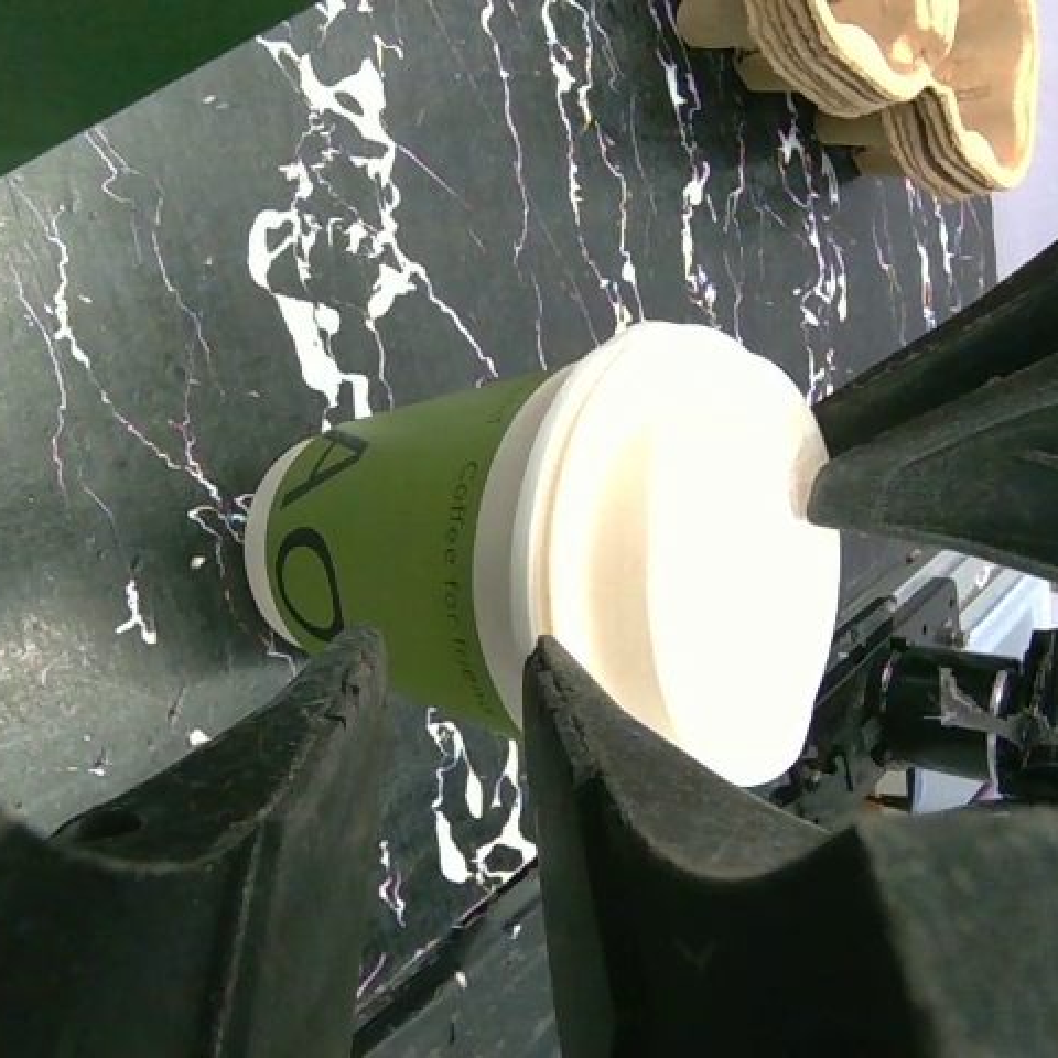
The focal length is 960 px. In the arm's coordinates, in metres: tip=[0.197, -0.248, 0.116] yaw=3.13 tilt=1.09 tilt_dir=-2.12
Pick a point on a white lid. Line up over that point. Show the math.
White lid: at (693, 563)
Where the gripper would land: (147, 608)
Gap right in the picture: about 0.040 m
Gap up in the picture: about 0.012 m
Picture right, in the arm's axes = (cos(yaw), sin(yaw)) = (cos(3.13), sin(3.13)) = (-1.000, 0.012)
Picture up, in the arm's axes = (-sin(yaw), cos(yaw)) = (-0.012, -1.000)
Move = gap right * picture right + gap up * picture up = 0.040 * (-1.000, 0.012) + 0.012 * (-0.012, -1.000) = (-0.040, -0.012) m
Target = tip + move = (0.197, -0.248) + (-0.040, -0.012) = (0.157, -0.260) m
Length of the move = sqrt((-0.040)^2 + (-0.012)^2) = 0.042 m
Lined up already (within 0.02 m)? 0.042 >= 0.02, so no
